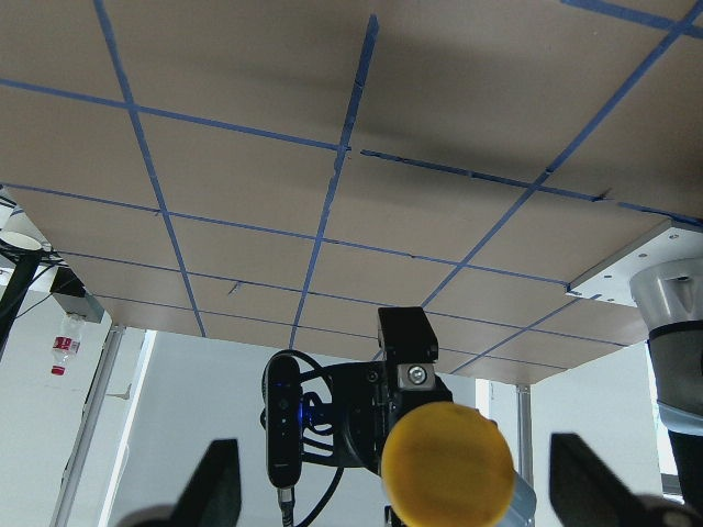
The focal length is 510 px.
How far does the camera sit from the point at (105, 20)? About 461 millimeters.
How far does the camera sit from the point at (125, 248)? About 925 millimeters.
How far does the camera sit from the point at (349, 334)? About 1256 millimeters.
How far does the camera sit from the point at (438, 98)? About 508 millimeters.
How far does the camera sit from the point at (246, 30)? About 456 millimeters.
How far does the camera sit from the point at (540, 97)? About 493 millimeters.
